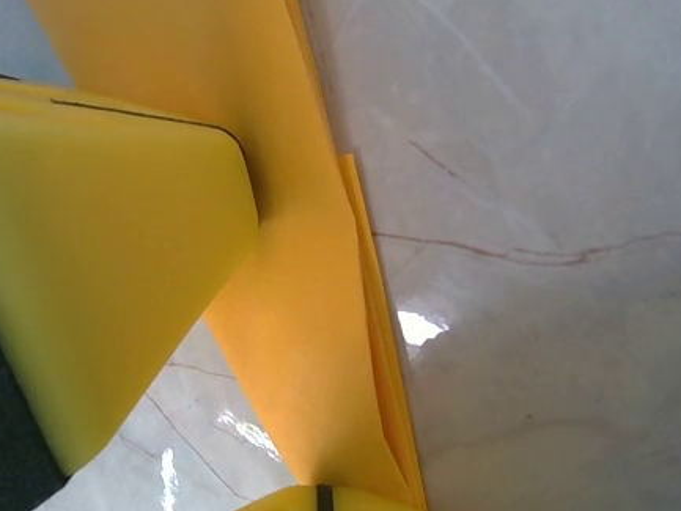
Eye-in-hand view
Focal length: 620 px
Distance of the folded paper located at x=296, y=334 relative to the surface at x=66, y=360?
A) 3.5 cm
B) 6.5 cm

A

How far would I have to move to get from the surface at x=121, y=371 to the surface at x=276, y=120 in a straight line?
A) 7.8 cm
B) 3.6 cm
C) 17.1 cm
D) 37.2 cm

B

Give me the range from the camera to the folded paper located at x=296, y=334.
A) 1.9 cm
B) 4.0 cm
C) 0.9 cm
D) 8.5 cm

D

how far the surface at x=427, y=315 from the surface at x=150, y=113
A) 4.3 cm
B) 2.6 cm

A

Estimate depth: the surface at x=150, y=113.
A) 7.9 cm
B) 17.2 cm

A

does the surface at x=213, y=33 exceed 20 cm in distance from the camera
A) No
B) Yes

A

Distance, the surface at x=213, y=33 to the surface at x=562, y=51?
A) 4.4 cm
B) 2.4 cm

A

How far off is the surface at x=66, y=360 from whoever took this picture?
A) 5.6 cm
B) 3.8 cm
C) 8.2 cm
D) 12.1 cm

A

